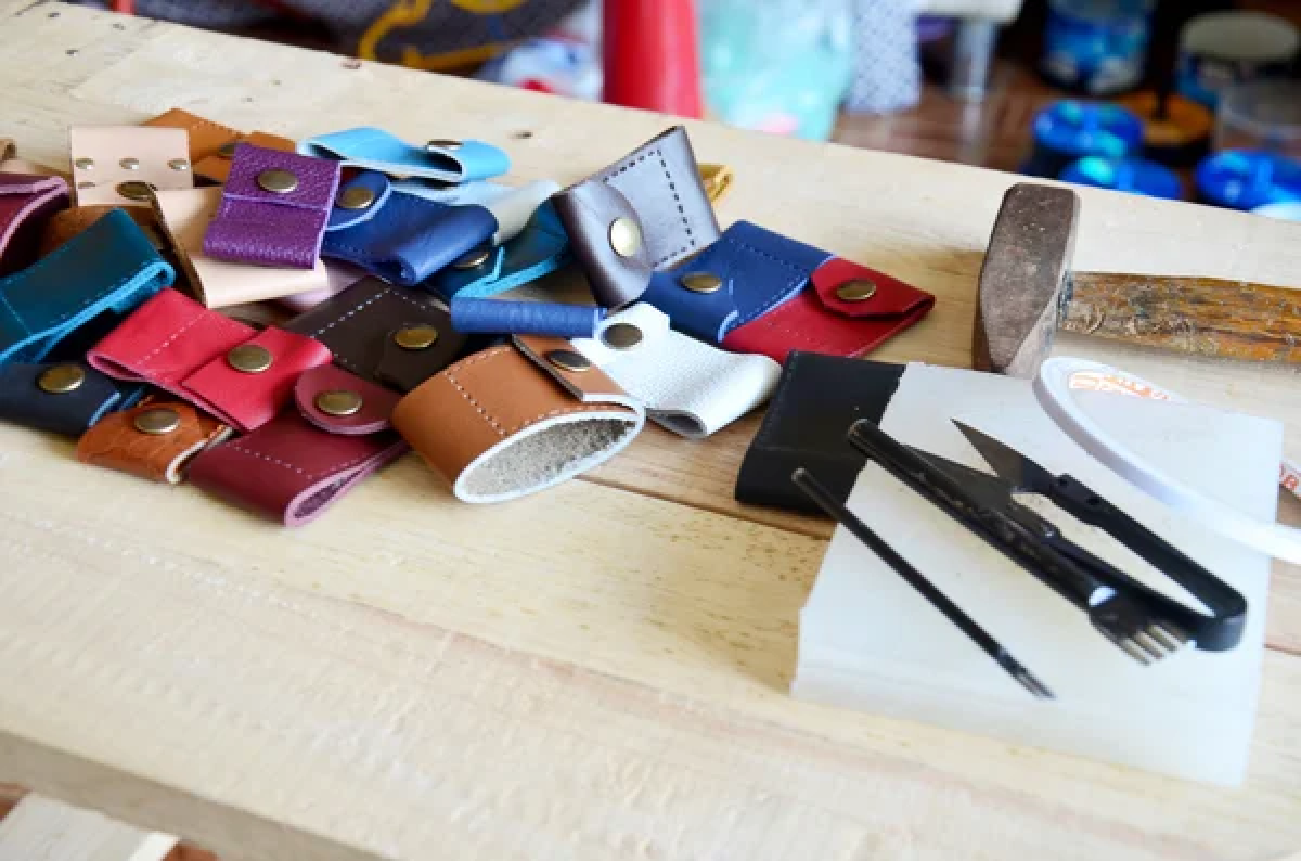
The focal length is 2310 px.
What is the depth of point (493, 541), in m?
0.744
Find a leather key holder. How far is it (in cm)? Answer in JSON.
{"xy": [517, 419], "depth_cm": 75.2}
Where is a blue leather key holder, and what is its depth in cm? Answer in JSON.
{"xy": [408, 155], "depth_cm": 91.2}
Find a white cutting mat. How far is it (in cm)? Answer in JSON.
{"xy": [1031, 617], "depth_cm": 68.2}
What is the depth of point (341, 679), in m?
0.696
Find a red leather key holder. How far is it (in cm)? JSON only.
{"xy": [209, 358], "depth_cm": 79.4}
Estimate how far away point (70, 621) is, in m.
0.716
